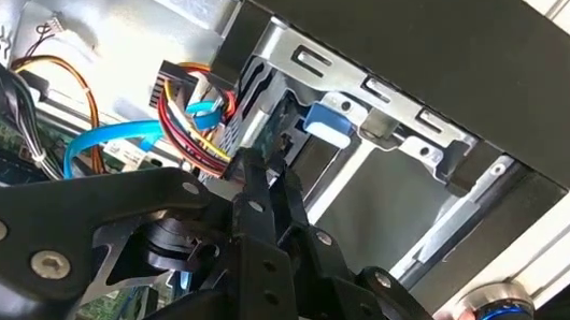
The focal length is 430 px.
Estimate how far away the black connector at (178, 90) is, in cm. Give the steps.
Real span ≈ 1.5 cm
Edge pixels: (155, 82), (191, 95)
Apparent span = √((191 − 155)² + (95 − 82)²) = 38 px
Distance from the camera = focal length × real span ÷ apparent span = 430 × 1.5 ÷ 38 = 17.0 cm
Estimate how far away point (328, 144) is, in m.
0.159
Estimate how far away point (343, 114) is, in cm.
14.7
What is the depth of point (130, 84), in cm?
29.9
